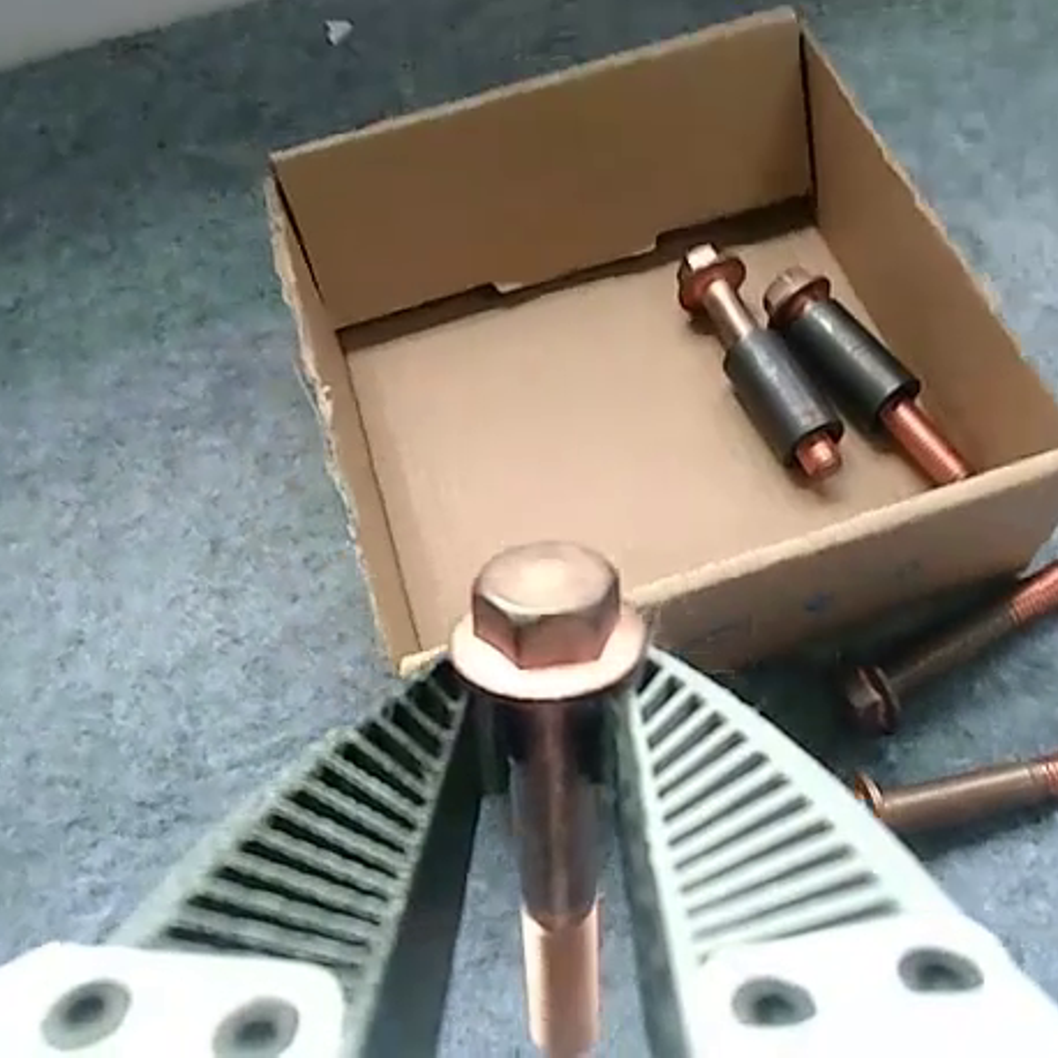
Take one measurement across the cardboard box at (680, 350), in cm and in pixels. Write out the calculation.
Actual size ≈ 16.1 cm
Endpoints: (598, 63), (768, 653)
Size in pixels = √((768 - 598)² + (653 - 63)²) = 614 px
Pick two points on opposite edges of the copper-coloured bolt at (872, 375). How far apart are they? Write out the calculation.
Actual size ≈ 1.6 cm
Endpoints: (845, 401), (893, 357)
Size in pixels = √((893 - 845)² + (401 - 357)²) = 65 px
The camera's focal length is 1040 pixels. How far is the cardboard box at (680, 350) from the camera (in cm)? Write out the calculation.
Depth = focal length × actual size / size in pixels = 1040 × 16.1 / 614 = 27.3 cm
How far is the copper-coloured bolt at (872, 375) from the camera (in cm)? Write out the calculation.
Depth = focal length × actual size / size in pixels = 1040 × 1.6 / 65 = 25.6 cm
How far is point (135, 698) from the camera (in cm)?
25.9
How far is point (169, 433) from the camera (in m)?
0.30
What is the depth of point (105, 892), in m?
0.23
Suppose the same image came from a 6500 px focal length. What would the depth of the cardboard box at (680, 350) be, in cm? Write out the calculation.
Depth = focal length × actual size / size in pixels = 6500 × 16.1 / 614 = 170.4 cm
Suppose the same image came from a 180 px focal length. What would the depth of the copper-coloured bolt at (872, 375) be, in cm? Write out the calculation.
Depth = focal length × actual size / size in pixels = 180 × 1.6 / 65 = 4.4 cm
